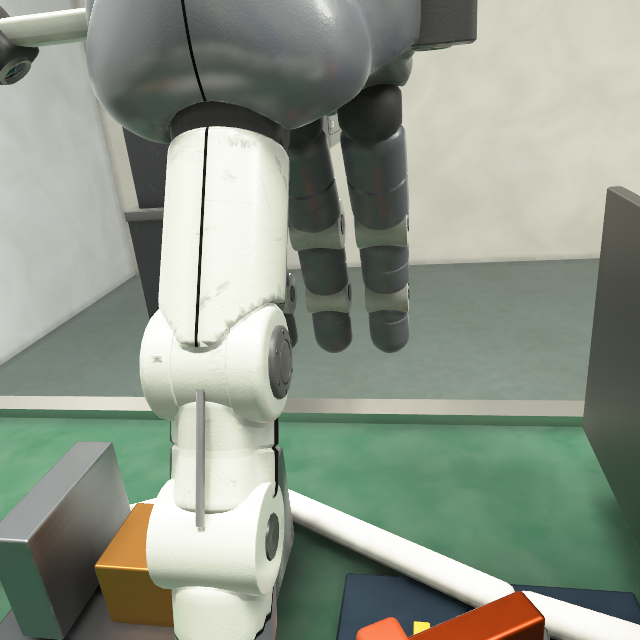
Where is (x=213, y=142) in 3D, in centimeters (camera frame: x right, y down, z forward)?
(-2.5, -4.1, 12.9)

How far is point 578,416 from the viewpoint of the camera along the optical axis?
1.777 ft

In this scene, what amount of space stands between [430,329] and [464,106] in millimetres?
1398

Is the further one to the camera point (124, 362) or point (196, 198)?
point (124, 362)

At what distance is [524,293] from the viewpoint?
2.917 metres

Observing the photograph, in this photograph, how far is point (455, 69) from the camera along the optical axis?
308.0 centimetres

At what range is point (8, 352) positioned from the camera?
8.892 ft

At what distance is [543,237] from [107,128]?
2.797 m

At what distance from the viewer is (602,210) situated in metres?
3.236

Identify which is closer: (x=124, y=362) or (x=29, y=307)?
(x=124, y=362)

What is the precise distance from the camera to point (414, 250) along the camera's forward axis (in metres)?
3.512

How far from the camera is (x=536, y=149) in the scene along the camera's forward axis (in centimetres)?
316.9

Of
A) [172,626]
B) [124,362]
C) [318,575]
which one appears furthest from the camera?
[124,362]

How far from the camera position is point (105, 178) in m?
3.565

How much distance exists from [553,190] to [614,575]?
10.556 ft

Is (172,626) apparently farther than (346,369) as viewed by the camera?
No

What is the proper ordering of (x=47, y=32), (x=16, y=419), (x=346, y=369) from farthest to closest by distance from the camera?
(x=346, y=369), (x=16, y=419), (x=47, y=32)

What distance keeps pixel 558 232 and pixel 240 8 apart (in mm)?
3546

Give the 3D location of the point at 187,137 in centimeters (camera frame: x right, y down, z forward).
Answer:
(-3.1, -4.3, 13.2)

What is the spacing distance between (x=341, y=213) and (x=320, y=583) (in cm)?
27.7

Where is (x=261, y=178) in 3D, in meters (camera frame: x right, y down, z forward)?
(-0.014, -0.033, 0.132)

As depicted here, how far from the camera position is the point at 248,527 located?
12.2 cm

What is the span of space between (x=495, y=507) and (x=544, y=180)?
3154mm
